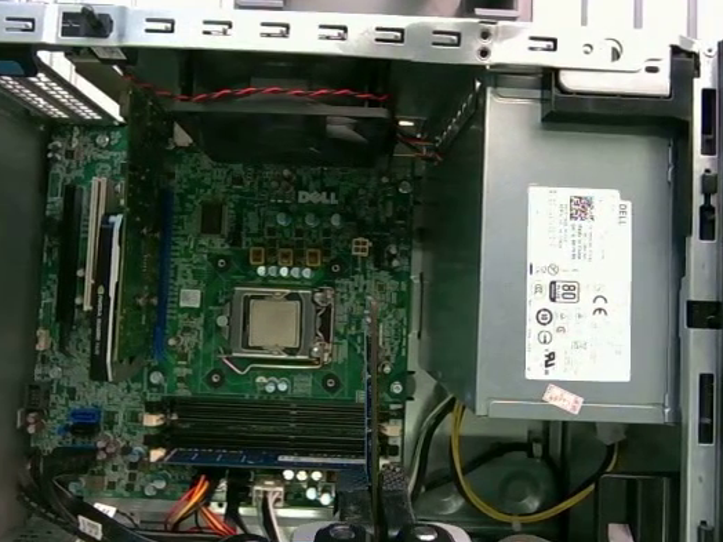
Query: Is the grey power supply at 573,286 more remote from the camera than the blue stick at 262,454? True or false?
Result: false
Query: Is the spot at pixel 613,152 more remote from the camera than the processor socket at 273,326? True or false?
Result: false
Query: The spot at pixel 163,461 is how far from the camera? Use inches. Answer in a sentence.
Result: Measured from the camera, the spot at pixel 163,461 is 12.7 in away.
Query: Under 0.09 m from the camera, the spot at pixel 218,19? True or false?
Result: false
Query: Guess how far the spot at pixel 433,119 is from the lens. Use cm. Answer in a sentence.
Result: Relative to the camera, the spot at pixel 433,119 sits at a depth of 30.7 cm.
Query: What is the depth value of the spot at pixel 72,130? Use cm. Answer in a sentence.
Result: The camera sees the spot at pixel 72,130 at a depth of 35.4 cm.
